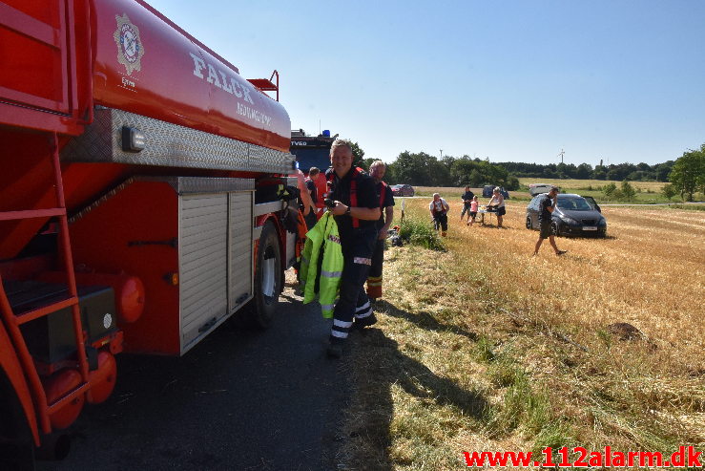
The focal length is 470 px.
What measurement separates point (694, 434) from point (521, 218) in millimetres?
22194

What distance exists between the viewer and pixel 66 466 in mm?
2809

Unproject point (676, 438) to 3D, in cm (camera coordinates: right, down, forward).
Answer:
(210, 131, 306)

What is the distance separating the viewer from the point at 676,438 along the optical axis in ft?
10.1

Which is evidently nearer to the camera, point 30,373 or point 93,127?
point 30,373

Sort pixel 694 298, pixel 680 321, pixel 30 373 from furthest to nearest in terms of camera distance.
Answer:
pixel 694 298
pixel 680 321
pixel 30 373

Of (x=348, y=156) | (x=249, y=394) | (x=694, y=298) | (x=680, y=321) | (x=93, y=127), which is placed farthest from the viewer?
(x=694, y=298)

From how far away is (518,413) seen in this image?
3473 mm

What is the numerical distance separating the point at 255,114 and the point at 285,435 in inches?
128

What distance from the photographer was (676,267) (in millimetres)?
9633

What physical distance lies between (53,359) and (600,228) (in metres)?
16.2

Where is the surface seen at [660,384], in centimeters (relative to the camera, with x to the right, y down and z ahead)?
(240, 116, 368)

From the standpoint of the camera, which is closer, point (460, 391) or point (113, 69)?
point (113, 69)

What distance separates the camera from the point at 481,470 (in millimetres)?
2906

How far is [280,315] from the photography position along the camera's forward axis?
239 inches

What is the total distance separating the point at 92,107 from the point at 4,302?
105cm

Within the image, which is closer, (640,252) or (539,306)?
(539,306)

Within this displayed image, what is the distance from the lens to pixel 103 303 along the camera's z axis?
9.16ft

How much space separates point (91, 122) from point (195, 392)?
2.34m

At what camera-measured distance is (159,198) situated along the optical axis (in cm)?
317

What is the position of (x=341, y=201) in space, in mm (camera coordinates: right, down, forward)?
(-118, -353, 4852)

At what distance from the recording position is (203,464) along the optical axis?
9.45 feet

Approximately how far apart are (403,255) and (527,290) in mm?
3631
